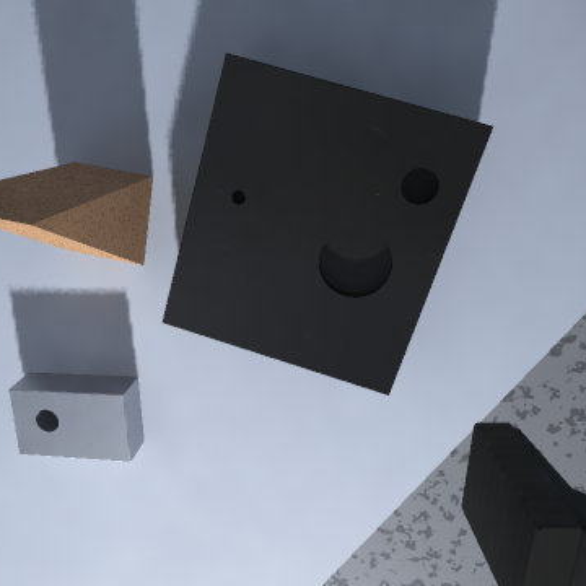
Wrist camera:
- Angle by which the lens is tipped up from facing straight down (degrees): 18 deg
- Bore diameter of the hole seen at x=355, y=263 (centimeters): 3.0 centimeters
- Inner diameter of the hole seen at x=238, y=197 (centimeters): 0.6 centimeters
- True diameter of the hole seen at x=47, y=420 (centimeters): 1.3 centimeters
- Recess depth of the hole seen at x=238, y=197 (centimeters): 1.0 centimeters
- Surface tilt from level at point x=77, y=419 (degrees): 0 deg
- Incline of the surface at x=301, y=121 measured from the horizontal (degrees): 0 deg
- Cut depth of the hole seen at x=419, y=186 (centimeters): 1.0 centimeters
